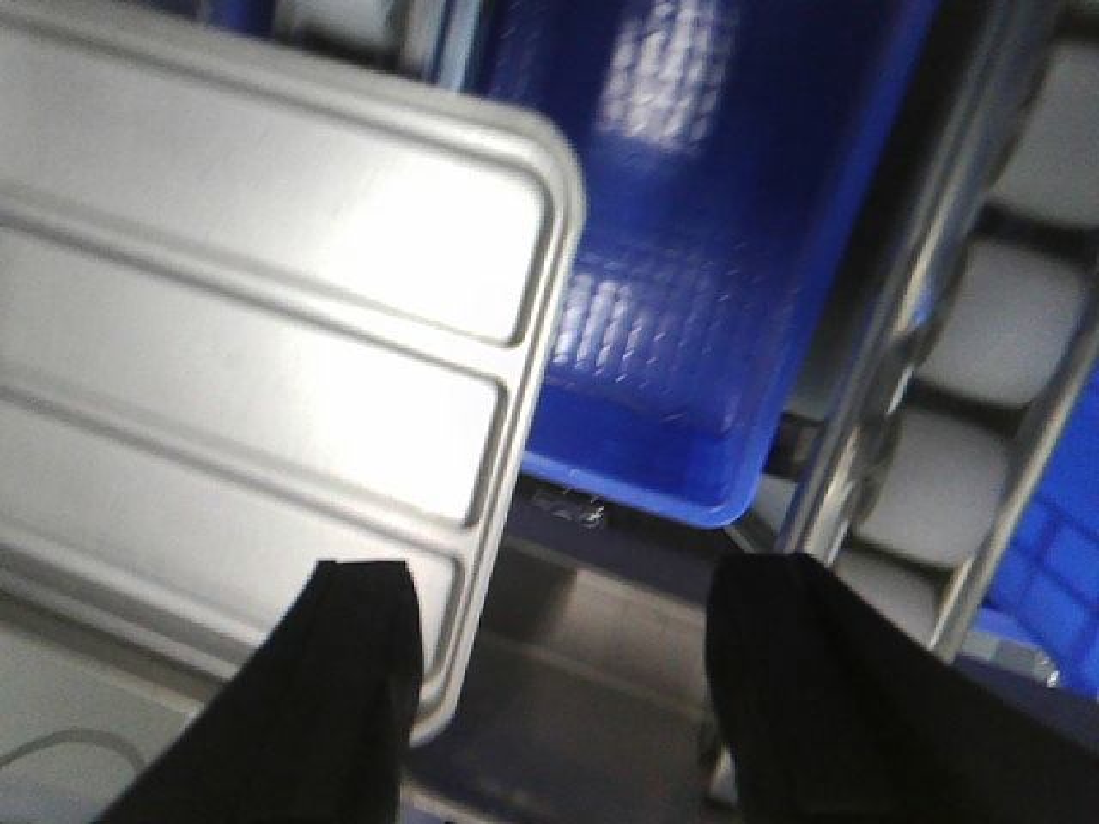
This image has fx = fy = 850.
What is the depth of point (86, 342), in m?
0.212
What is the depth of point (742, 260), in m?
0.682
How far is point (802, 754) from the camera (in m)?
0.075
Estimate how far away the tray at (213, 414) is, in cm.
21.2
